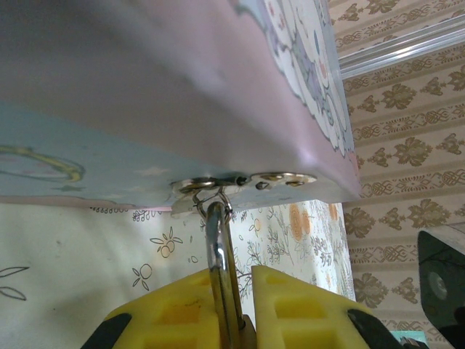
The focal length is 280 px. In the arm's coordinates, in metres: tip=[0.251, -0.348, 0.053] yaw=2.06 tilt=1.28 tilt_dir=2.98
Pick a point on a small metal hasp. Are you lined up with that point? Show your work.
Small metal hasp: at (211, 185)
Spot straight below the gripper: (154, 282)
Error right in the image ≈ -0.037 m, ignoring height (the point only appears right of the landing spot because of the viewpoint)
Error up in the image ≈ 0.018 m
Image right, in the arm's axes = (cos(yaw), sin(yaw)) = (cos(2.06), sin(2.06)) = (-0.470, 0.883)
Image up, in the arm's axes = (-sin(yaw), cos(yaw)) = (-0.883, -0.470)
Move = error right × image right + error up × image up = -0.037 × (-0.470, 0.883) + 0.018 × (-0.883, -0.470) = (0.001, -0.041) m
Goal = tip + move = (0.251, -0.348) + (0.001, -0.041) = (0.252, -0.389) m
Length of the move = √(0.001² + (-0.041)²) = 0.041 m
Lined up (within 0.02 m)? 0.041 ≥ 0.02, so no
